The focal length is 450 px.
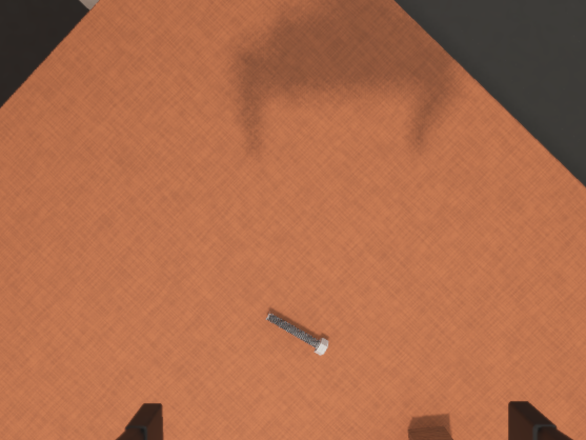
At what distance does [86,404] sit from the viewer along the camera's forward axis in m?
0.40

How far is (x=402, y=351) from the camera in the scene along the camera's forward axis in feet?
1.29

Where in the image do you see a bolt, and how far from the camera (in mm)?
(299, 334), 385 mm

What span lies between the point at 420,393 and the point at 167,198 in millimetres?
277

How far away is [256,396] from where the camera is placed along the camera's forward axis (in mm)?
395

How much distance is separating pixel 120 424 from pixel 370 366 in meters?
0.23

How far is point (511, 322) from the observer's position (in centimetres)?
39.4

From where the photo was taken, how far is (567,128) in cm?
99.9

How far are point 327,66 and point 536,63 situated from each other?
81.0cm

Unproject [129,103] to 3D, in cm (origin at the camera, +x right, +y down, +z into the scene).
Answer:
(-14.1, -10.0, 38.8)

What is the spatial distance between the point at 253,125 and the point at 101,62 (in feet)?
0.46

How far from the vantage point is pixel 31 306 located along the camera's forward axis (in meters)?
0.39

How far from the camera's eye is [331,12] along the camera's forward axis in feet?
1.27

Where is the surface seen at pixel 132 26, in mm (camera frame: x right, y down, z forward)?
(-138, -165, 387)

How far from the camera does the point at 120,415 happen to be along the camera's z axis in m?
0.40
